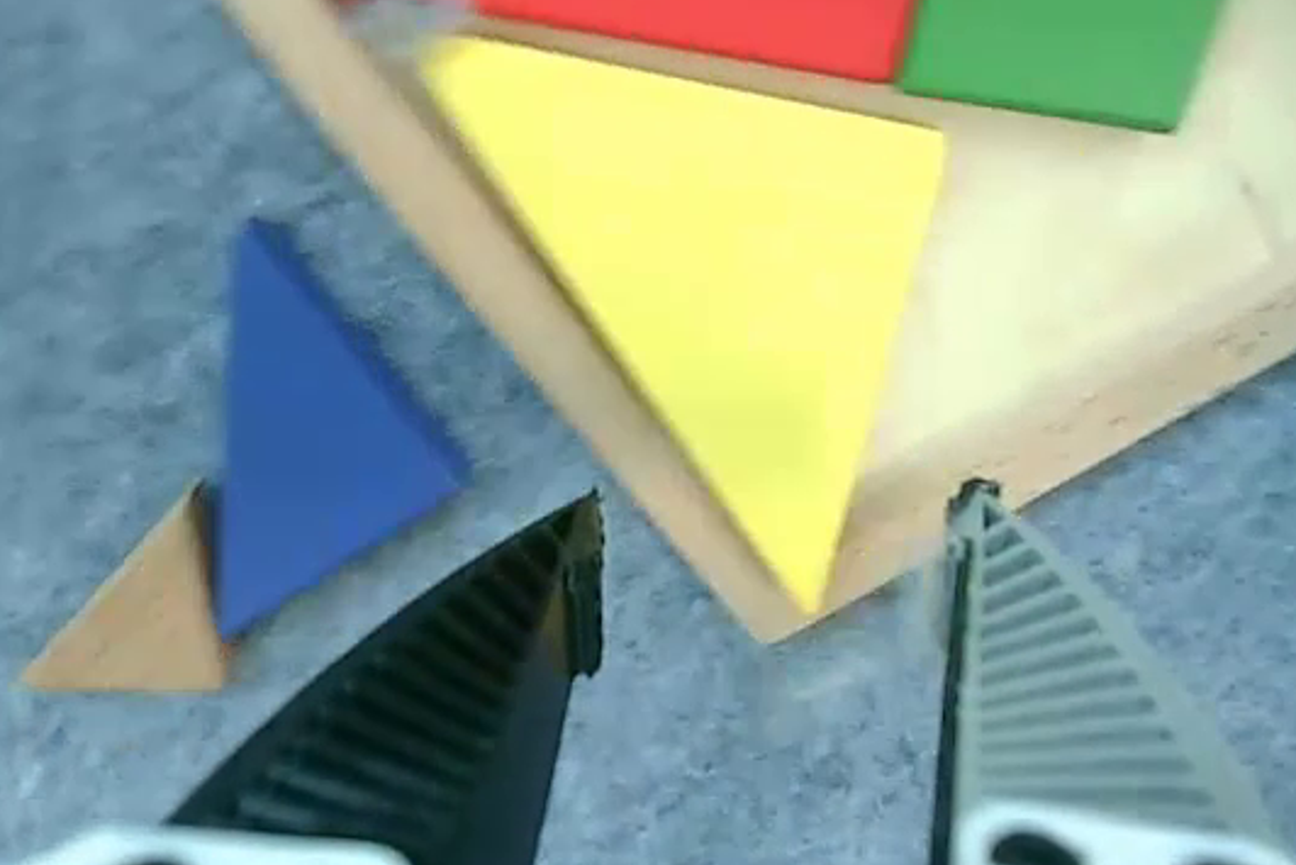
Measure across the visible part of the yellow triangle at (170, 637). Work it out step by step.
True size ≈ 2.3 cm
Endpoints: (108, 581), (222, 683)
Apparent size = √((222 - 108)² + (683 - 581)²) = 153 px
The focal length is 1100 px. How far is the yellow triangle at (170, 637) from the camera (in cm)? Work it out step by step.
Distance = focal length × true size / apparent size = 1100 × 2.3 / 153 = 16.5 cm
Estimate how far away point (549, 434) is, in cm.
16.0
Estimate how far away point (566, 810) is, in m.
0.189
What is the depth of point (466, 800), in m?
0.084
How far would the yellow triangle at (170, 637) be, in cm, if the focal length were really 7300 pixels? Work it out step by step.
Distance = focal length × true size / apparent size = 7300 × 2.3 / 153 = 109.7 cm
